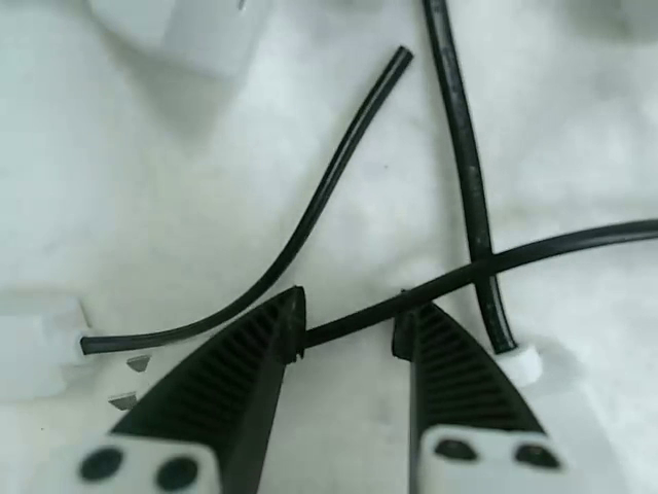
How long would a straight line from the point at (x=351, y=301) to the point at (x=101, y=57) be in cm? Number only.

9.5

How far are the point at (x=233, y=290) and the point at (x=115, y=113) from each other in cm? Number only.

5.9

How much distance lies between the point at (x=460, y=211) and the point at (x=558, y=323), point to point in cm? Number only.

3.6

How far away from the viewer does the point at (x=558, y=323) sit in cm? Number only.

11.2

the point at (x=460, y=211) vs the point at (x=233, y=290), which is further away

point at (x=233, y=290)

At what distance from the camera does the point at (x=469, y=192) appear in cm? Number only.

10.2

